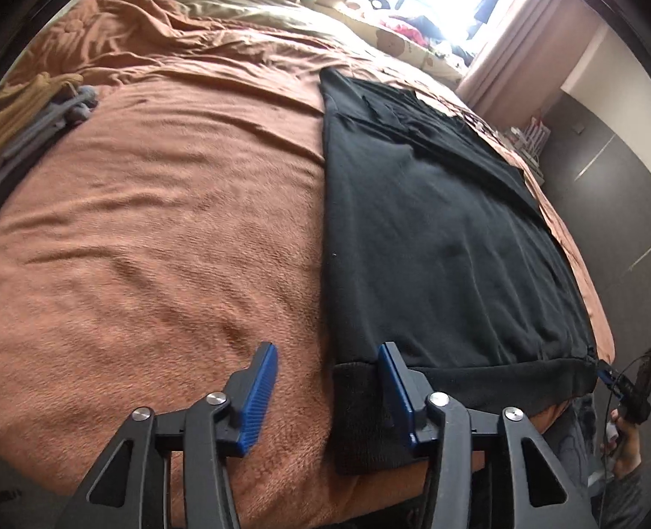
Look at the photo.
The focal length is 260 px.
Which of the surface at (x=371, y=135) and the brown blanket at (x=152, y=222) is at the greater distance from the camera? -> the surface at (x=371, y=135)
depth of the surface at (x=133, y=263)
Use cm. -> 11.8 cm
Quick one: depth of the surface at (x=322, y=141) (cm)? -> 26.4 cm
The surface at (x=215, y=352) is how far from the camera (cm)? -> 11.0 cm
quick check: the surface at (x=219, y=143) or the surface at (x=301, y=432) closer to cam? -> the surface at (x=301, y=432)
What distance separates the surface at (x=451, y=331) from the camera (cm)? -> 15.8 cm
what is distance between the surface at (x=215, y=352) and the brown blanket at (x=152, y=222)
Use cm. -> 9.3 cm
